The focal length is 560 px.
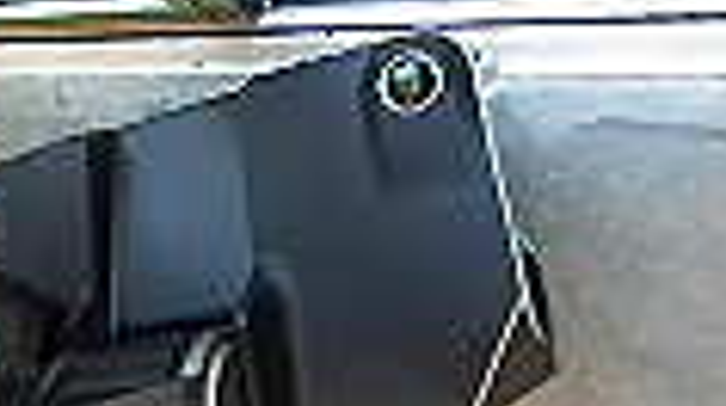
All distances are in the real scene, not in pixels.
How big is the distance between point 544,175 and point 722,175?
19.3 cm

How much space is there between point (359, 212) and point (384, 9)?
1.312 ft

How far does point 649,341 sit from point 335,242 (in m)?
0.440

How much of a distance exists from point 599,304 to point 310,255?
0.409 meters

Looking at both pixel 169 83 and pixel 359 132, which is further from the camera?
pixel 169 83

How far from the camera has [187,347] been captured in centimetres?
43.8

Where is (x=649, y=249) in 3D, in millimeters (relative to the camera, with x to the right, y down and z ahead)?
(341, 56, 690)

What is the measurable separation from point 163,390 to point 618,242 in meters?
0.557

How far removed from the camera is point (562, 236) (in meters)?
0.715

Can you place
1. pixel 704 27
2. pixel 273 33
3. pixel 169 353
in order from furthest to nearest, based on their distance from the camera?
pixel 273 33 > pixel 704 27 > pixel 169 353

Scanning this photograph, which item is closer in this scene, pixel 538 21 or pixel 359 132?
pixel 359 132

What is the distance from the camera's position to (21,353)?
468mm

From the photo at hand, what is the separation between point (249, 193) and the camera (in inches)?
20.06

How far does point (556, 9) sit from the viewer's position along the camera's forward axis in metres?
0.711

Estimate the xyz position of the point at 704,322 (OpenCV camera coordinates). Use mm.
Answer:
(395, 140, 671)

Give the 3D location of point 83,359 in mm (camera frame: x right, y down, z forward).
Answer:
(-245, 138, 469)

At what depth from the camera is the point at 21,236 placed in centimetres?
58.7

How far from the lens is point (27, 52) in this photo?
92.4cm

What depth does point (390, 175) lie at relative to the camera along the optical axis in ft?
1.553

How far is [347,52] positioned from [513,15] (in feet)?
1.012

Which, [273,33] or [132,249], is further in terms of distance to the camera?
[273,33]

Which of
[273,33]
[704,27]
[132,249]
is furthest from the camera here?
[273,33]

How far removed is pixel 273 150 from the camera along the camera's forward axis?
50.8 centimetres
